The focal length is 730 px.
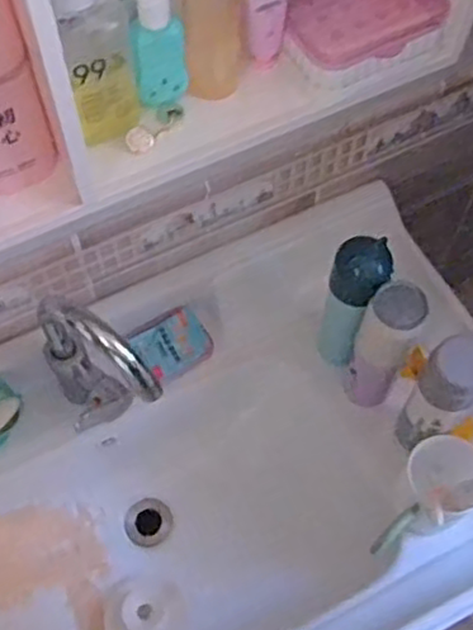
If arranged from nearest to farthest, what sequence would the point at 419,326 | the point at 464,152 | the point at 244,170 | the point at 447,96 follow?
the point at 419,326, the point at 244,170, the point at 447,96, the point at 464,152

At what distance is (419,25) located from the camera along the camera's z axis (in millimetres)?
604

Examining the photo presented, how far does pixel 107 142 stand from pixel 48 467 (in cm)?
50.0

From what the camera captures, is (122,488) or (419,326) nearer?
(419,326)

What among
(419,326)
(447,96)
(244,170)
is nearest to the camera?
(419,326)

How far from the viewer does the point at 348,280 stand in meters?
0.745

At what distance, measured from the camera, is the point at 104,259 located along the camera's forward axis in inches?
31.63

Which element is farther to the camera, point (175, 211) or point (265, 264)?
point (265, 264)

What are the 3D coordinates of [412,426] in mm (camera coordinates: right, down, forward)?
(185, 118, 770)

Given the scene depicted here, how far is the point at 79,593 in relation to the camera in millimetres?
876

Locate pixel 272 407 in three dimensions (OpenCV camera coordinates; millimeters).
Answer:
(42, 111, 867)

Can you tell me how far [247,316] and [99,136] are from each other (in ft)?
1.222

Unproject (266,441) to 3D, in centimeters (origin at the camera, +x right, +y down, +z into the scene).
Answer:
(3.6, 15.1, 86.0)

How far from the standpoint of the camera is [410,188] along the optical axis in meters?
1.219

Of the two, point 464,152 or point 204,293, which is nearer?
point 204,293

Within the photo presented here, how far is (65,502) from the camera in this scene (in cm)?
91.6

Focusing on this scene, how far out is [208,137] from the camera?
615mm

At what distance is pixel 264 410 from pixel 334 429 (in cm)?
8.5

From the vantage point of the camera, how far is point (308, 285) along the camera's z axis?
92.4cm

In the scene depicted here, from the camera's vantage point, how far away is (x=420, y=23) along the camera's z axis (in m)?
0.603

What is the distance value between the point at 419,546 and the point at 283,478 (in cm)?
16.7

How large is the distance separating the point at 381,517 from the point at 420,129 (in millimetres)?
462

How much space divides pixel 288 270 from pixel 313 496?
27.7cm
